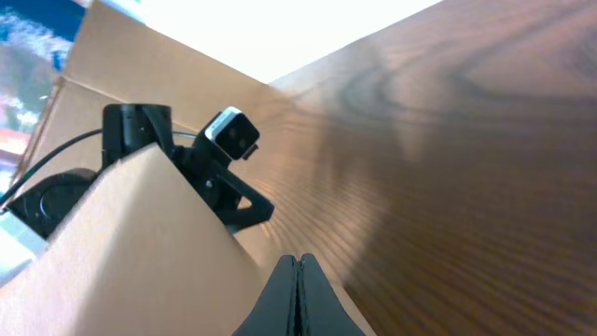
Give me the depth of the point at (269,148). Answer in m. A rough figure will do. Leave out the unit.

0.68

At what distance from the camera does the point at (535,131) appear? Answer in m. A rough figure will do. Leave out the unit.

0.20

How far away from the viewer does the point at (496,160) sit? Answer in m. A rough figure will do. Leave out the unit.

0.22

